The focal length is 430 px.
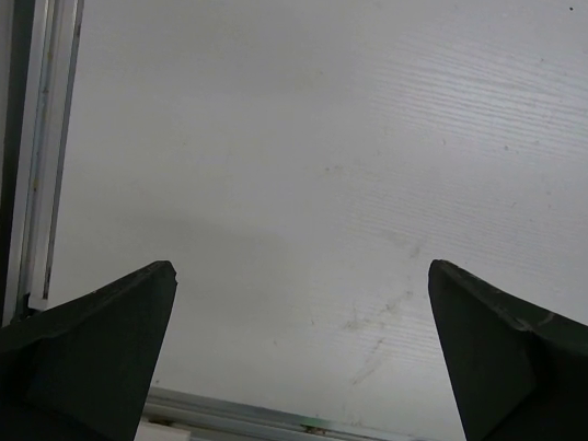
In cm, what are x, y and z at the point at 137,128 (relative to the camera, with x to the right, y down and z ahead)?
(-11.7, -6.9, 32.5)

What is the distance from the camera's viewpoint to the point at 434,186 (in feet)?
1.065

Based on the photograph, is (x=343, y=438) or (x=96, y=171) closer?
(x=96, y=171)

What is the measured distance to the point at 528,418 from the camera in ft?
0.261

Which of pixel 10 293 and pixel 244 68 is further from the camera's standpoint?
pixel 10 293

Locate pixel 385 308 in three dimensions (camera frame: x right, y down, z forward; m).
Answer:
(0.075, 0.071, 0.344)

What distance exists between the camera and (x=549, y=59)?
1.006 ft

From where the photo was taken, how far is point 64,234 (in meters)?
0.341

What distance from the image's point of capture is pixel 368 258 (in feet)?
1.106

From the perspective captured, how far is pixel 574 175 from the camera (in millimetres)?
319

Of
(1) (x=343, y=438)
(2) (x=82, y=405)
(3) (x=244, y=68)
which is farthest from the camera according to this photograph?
(1) (x=343, y=438)

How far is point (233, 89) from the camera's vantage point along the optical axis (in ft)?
1.043

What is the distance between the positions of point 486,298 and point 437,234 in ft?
0.774

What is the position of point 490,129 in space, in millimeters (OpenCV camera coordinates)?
(149, -69, 317)

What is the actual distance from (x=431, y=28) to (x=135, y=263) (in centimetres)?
28.7

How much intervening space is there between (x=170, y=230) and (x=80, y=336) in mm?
249

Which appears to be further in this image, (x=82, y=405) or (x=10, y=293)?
(x=10, y=293)

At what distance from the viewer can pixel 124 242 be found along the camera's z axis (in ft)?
1.119

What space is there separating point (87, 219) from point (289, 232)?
158 mm

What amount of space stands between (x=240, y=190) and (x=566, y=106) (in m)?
0.256

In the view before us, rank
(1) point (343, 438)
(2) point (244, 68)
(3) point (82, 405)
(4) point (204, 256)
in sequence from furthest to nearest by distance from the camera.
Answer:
(1) point (343, 438)
(4) point (204, 256)
(2) point (244, 68)
(3) point (82, 405)

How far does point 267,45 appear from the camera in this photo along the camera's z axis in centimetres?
31.2

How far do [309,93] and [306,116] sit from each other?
0.017m
